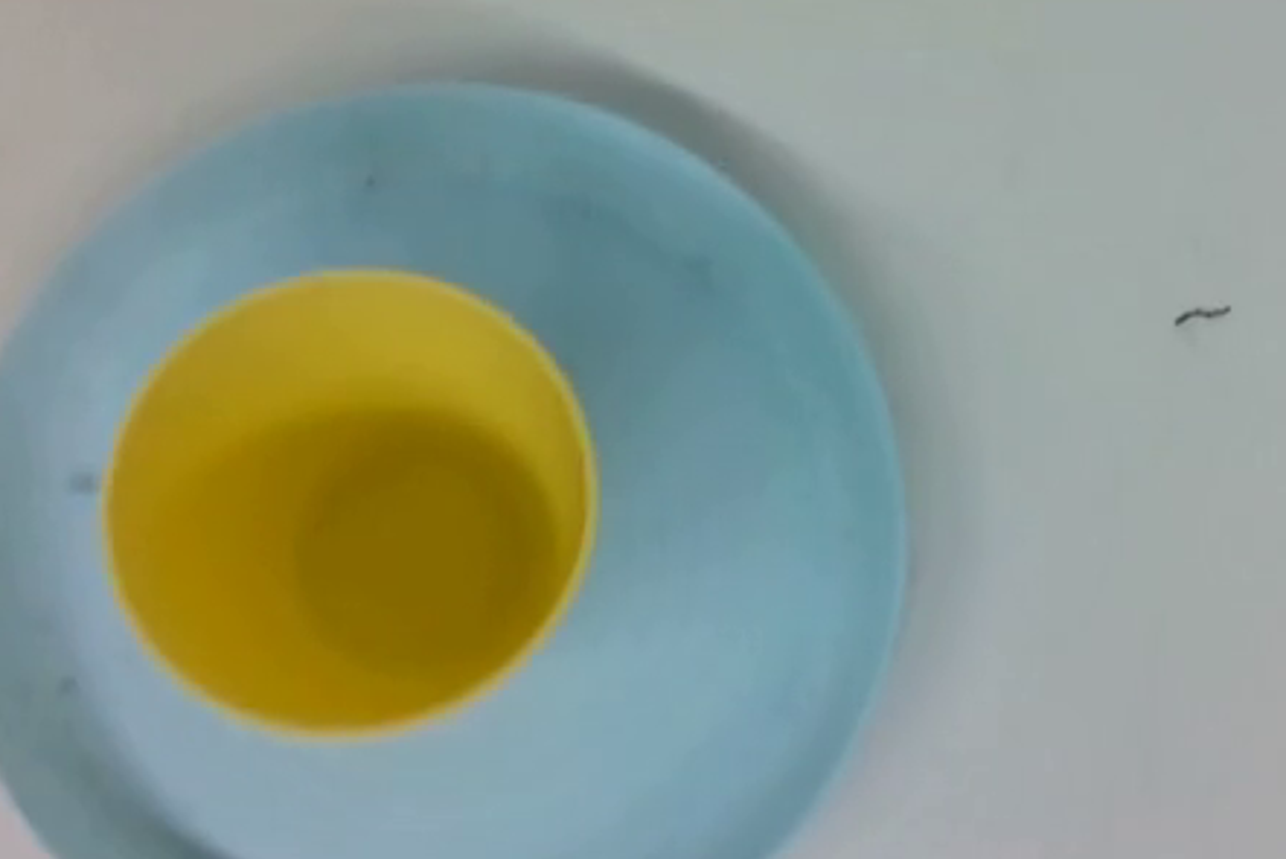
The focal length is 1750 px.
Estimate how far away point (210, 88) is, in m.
0.389
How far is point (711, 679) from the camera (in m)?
0.374
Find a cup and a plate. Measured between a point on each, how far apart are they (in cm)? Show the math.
Cup: pixel (350, 505), depth ≈ 36.5 cm
Plate: pixel (493, 854), depth ≈ 36.4 cm
Difference in the image plane ≈ 7.8 cm
Depth difference = 36.5 - 36.4 = 0.1 cm
Distance = √(difference in the image plane² + depth difference²) = √(7.8² + 0.1²) = 7.8 cm
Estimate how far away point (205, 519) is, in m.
0.331
